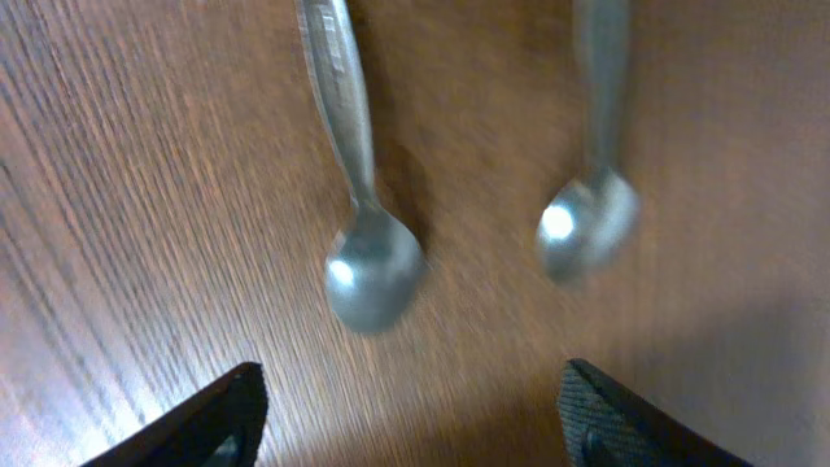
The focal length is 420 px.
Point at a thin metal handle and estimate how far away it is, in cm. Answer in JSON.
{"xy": [332, 57], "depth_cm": 11.3}
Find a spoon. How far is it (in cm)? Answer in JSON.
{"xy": [376, 263], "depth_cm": 12.9}
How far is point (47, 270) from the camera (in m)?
0.116
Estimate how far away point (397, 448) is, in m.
0.152
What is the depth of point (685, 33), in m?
0.127
